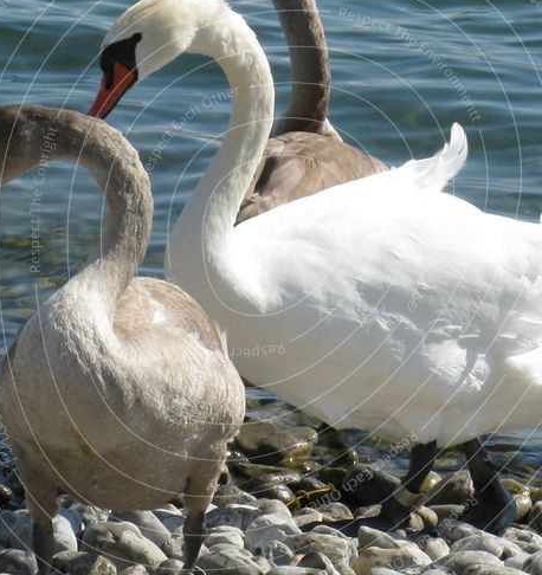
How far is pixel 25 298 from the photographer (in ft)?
27.2

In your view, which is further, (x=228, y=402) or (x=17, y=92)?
(x=17, y=92)

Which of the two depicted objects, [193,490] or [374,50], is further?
[374,50]

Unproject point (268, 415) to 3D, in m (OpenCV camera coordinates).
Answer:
(-0.01, 0.59, 7.40)

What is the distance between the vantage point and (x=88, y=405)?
15.5 ft

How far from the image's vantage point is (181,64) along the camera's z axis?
10.9 meters

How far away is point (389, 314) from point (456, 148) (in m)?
1.25

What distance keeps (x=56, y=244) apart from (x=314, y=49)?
5.86 ft

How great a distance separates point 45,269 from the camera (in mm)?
8598

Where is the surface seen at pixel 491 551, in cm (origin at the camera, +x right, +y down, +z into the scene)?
(83, 99, 601)

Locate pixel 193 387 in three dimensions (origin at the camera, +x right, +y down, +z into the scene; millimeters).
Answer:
(-241, 311, 4987)

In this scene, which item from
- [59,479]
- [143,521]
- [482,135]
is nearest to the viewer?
[59,479]

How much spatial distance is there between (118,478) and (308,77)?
4072 millimetres

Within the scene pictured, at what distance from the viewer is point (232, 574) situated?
5638 millimetres

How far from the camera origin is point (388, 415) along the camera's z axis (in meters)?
6.19

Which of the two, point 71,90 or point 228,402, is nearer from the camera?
point 228,402

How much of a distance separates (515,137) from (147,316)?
529 centimetres

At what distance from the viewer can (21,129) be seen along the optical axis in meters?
5.02

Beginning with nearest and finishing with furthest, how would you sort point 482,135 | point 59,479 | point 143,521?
point 59,479 → point 143,521 → point 482,135

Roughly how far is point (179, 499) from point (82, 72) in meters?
4.99

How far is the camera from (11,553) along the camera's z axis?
574 cm

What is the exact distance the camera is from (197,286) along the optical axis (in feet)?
19.9

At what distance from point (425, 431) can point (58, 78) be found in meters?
5.25
